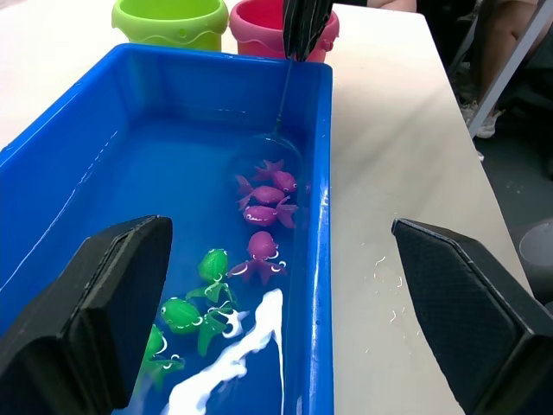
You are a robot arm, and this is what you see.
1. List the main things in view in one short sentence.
A blue tub of water with pink and green toy sea creatures sits on a pale table near a green bucket, a pink bucket and black gripper fingers.
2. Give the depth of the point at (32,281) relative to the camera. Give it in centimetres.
20.4 centimeters
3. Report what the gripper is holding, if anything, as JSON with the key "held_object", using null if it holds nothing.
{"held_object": null}
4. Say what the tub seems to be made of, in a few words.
Smooth, shiny plastic
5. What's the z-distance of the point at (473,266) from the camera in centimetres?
6.8 centimeters
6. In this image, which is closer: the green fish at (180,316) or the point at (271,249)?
The green fish at (180,316)
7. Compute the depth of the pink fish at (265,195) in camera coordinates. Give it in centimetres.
24.7 centimeters
